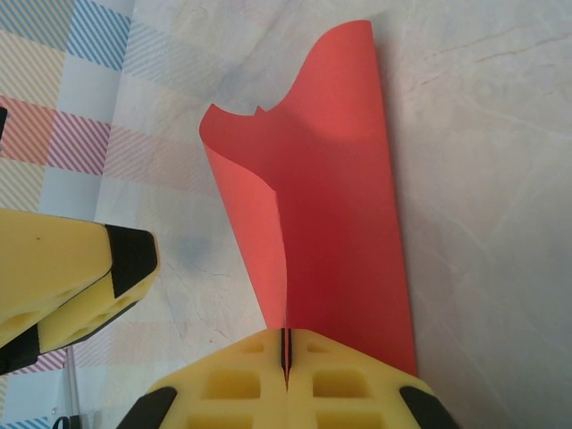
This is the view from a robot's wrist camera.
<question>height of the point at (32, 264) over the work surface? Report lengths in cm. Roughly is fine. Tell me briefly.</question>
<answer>Its height is 8 centimeters.</answer>
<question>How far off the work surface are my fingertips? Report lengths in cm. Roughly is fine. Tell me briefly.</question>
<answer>The tips are 2 centimeters up.</answer>
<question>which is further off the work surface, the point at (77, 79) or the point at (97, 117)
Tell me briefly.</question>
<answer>It's the point at (77, 79).</answer>
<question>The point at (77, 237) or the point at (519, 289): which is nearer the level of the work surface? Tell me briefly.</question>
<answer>The point at (519, 289) is lower.</answer>
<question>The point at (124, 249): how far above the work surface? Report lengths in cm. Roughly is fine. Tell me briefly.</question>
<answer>It's 5 centimeters up.</answer>
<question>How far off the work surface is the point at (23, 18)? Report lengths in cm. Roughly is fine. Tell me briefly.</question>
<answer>It's 13 centimeters up.</answer>
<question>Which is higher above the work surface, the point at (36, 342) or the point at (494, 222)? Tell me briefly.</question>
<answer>It's the point at (36, 342).</answer>
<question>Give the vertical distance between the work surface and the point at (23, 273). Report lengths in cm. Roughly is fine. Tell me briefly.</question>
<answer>Its height is 8 centimeters.</answer>
